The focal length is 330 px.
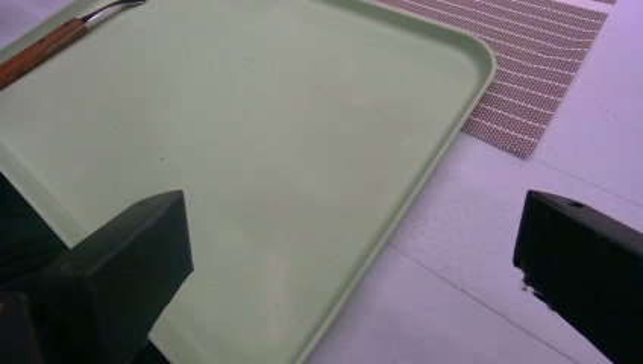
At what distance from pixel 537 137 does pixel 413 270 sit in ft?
0.37

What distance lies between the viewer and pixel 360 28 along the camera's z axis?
263 millimetres

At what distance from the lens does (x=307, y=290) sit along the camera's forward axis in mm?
171

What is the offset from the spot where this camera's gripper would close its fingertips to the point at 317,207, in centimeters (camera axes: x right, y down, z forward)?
(-1.1, 0.8, 8.1)

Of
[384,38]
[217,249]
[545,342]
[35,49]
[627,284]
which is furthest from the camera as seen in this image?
[35,49]

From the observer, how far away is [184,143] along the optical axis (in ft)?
0.76

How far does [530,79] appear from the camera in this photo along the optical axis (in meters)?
0.22

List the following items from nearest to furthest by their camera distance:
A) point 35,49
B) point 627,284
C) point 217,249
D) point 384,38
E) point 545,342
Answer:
point 627,284 → point 545,342 → point 217,249 → point 384,38 → point 35,49

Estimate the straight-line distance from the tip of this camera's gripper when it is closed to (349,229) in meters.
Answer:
0.07

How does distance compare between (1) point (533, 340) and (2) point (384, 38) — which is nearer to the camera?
(1) point (533, 340)

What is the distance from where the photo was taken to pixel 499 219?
179 millimetres

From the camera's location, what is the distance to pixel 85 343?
0.06 m

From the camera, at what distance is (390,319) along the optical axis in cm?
16.1

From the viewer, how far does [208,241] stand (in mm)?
191

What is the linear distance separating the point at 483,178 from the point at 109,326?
0.19m

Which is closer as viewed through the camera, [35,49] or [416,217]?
[416,217]

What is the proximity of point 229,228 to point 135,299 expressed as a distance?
0.416 ft

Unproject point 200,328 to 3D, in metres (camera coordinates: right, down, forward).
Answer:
(-0.061, 0.075, 0.168)

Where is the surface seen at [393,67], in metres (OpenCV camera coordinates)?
(0.053, -0.083, 0.238)

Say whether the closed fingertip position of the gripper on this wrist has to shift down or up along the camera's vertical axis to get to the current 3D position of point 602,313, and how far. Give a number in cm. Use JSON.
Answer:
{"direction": "down", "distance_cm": 2.0}

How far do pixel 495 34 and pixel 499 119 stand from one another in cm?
8.2

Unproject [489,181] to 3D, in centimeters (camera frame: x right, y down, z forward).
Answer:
(9.7, 0.0, 19.0)

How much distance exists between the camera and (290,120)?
8.96 inches

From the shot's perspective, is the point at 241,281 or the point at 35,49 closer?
the point at 241,281

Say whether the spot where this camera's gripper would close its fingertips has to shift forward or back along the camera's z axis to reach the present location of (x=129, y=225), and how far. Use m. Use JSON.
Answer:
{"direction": "back", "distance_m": 0.042}

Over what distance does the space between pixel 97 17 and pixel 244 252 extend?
30.3 cm

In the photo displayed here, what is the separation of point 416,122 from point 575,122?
0.10 meters
